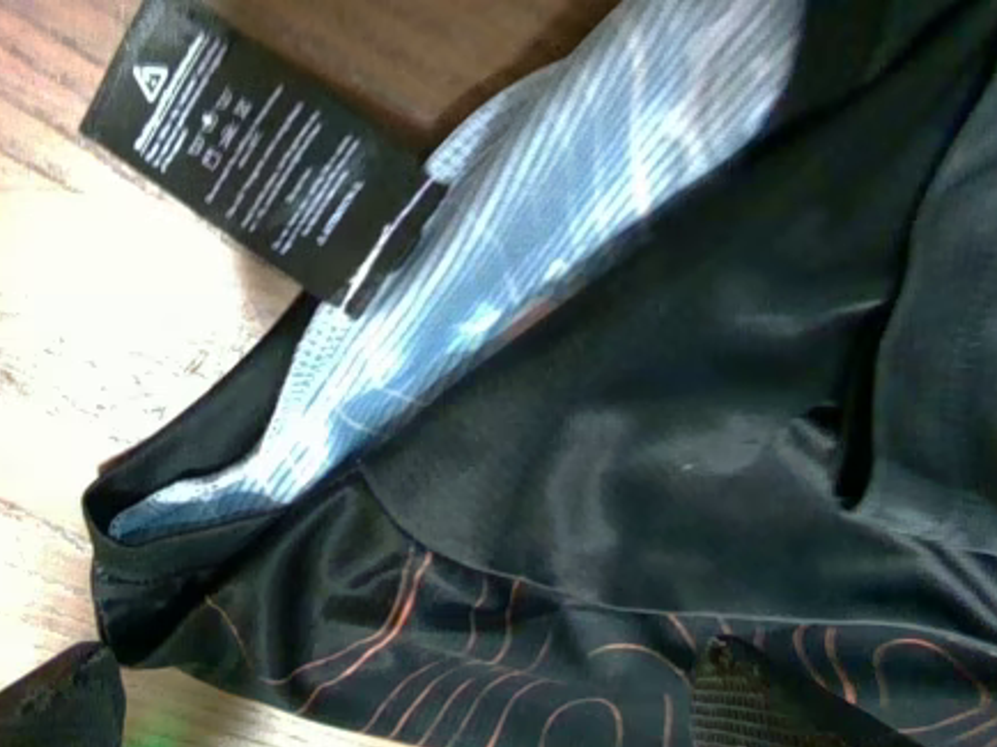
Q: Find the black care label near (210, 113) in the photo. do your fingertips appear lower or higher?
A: Lower.
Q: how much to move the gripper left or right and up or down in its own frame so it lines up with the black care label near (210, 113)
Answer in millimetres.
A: Left 34 millimetres, up 62 millimetres.
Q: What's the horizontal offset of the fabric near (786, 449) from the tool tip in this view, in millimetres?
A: Right 87 millimetres.
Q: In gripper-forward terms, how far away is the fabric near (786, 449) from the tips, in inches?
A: 3.1 inches.
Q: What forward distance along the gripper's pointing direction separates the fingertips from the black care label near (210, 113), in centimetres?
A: 6.9 centimetres.
